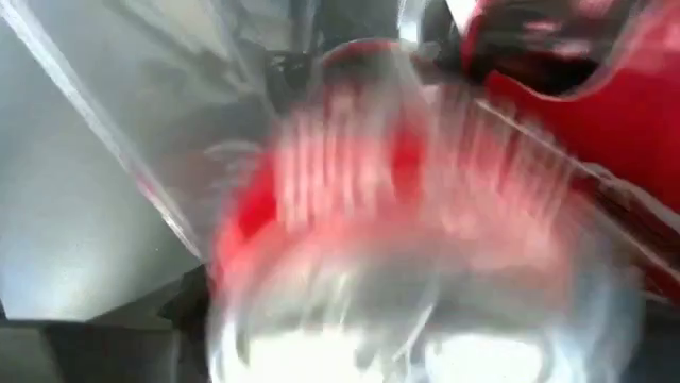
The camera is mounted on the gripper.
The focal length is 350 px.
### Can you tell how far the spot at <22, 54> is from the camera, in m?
0.161 m

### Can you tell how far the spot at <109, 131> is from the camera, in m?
0.178 m

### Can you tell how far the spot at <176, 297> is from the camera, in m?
0.066 m

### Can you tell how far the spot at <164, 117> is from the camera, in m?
0.174 m

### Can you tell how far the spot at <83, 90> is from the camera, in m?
0.169 m

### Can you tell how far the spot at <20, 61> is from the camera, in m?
0.163 m

